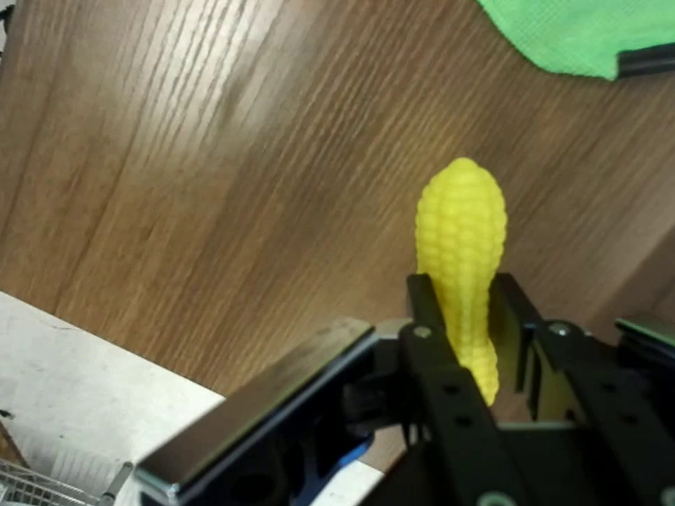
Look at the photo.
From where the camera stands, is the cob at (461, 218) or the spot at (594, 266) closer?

the cob at (461, 218)

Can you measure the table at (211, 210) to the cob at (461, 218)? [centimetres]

12.8 cm

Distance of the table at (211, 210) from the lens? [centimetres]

24.2 cm

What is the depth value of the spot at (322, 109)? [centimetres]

21.8 cm

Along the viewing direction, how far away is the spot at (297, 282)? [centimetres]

25.2 cm

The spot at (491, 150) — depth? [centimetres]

21.6 cm

